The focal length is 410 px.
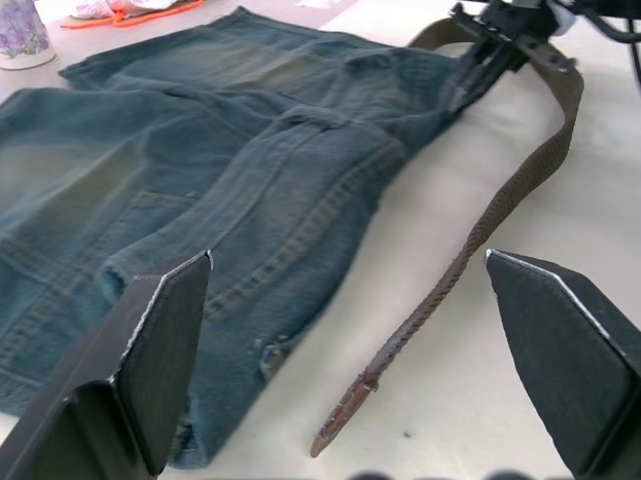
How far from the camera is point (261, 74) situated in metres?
0.417

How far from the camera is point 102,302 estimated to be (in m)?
0.209

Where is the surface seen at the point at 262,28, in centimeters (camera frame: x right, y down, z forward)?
(-7.8, -28.6, 53.8)

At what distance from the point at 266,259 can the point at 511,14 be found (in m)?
0.262

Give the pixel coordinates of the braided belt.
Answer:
[472, 251]

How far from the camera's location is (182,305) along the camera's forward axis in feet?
0.267

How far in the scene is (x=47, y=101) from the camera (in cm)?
38.8

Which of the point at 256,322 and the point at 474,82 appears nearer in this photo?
the point at 256,322

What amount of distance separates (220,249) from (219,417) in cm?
8.7

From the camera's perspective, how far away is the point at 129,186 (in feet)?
0.919

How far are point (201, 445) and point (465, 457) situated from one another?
103mm

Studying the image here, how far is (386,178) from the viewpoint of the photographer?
26.7 cm

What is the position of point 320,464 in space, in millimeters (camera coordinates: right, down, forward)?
(0, 87, 155)

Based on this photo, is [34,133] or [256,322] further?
[34,133]

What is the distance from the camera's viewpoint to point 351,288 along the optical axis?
0.216 metres

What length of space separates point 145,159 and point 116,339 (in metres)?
0.270

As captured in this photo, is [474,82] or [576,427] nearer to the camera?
[576,427]

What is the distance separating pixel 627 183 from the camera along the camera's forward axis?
0.905 feet
